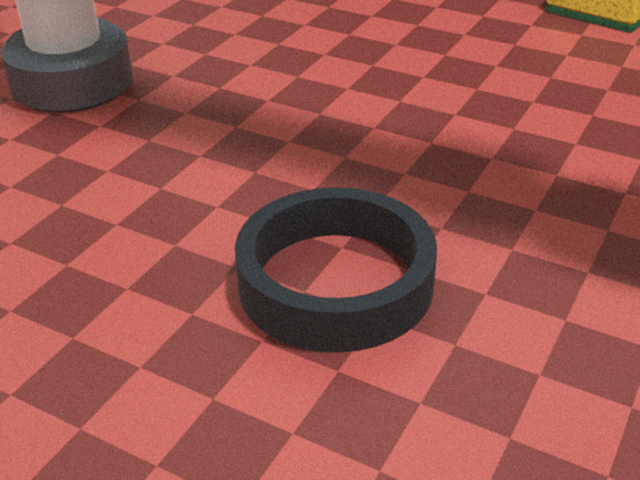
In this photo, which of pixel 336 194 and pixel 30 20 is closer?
pixel 336 194

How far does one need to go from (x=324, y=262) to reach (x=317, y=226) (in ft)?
0.073

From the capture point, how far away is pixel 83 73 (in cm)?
53.8

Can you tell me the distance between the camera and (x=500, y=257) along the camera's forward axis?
0.429m

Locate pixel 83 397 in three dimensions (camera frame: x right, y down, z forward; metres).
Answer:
(-0.100, 0.066, 0.359)

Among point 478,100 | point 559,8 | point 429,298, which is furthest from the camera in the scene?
point 559,8

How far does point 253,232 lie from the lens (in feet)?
1.340

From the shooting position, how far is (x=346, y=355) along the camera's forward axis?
1.234 feet

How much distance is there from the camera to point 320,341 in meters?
0.374

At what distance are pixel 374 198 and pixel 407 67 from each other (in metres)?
0.198

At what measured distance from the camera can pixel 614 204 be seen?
46.3cm

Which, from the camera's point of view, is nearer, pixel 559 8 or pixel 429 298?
pixel 429 298

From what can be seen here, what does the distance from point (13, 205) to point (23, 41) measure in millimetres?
143

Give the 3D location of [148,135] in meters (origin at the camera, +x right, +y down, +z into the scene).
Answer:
(-0.106, -0.065, 0.529)

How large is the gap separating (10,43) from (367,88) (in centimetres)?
23.6

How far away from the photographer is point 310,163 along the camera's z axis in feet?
1.643

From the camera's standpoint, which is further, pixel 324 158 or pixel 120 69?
pixel 120 69

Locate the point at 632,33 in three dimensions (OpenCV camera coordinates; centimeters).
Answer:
(23.3, -15.4, 63.5)

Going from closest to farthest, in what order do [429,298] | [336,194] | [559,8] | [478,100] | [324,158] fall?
[429,298] → [336,194] → [324,158] → [478,100] → [559,8]

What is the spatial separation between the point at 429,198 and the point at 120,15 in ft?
1.111

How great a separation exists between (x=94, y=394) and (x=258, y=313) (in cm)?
7.9

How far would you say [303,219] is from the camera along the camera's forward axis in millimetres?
434

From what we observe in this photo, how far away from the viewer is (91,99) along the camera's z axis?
0.550 m
